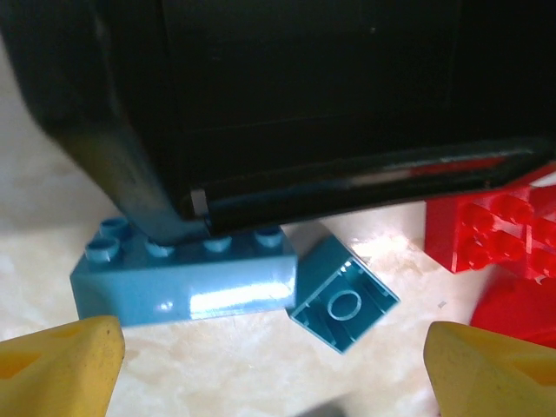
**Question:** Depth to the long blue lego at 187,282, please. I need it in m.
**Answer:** 0.098 m.

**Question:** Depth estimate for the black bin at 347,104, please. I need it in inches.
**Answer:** 4.7 in.

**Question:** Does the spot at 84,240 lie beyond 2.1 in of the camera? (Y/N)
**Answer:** Y.

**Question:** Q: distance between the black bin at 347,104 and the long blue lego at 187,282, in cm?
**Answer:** 7.9 cm.

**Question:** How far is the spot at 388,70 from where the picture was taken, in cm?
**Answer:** 11.7 cm.

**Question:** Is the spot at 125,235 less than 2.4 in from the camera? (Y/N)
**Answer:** N.

